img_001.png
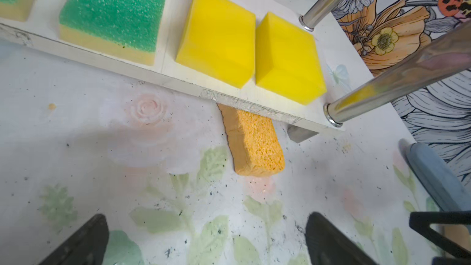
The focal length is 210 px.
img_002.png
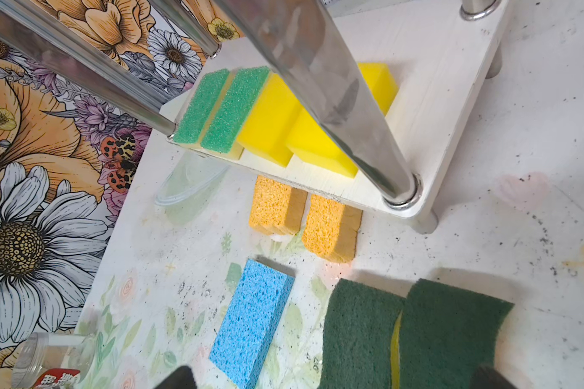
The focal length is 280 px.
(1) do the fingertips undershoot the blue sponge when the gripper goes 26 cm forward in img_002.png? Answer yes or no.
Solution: No.
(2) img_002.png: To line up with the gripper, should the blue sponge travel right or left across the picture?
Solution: Right.
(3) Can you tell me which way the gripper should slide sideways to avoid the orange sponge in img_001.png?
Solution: Left.
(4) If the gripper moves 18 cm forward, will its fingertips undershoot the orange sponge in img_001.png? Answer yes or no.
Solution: No.
